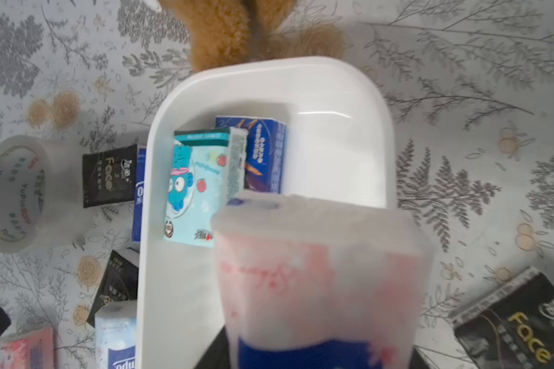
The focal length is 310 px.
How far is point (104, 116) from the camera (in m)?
0.311
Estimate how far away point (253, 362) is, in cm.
6.5
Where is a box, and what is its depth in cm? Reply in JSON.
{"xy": [206, 176], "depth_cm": 19.6}
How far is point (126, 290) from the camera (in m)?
0.257
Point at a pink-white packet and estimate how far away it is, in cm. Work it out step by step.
Position in the image: (325, 267)
Opposite edges: (224, 312), (418, 312)
Size in pixels = 418 − 224 = 194 px
Actual size ≈ 4.2 cm
Depth = focal length × actual size / size in pixels = 310 × 4.2 / 194 = 6.7 cm
